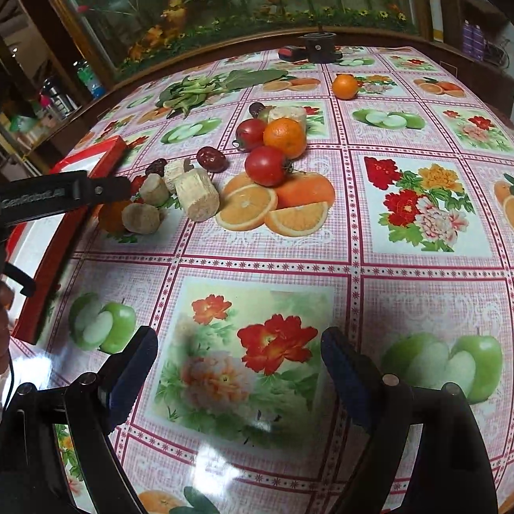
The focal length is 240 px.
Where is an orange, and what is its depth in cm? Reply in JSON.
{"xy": [292, 222], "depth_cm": 16.0}
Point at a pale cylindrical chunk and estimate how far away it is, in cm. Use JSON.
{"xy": [197, 193], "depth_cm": 16.7}
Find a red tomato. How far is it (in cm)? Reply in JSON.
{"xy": [268, 165], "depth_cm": 16.4}
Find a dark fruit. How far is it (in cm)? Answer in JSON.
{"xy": [210, 159], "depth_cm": 19.7}
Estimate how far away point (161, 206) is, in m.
0.211
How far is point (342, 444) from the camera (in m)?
0.086
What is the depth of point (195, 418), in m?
0.114
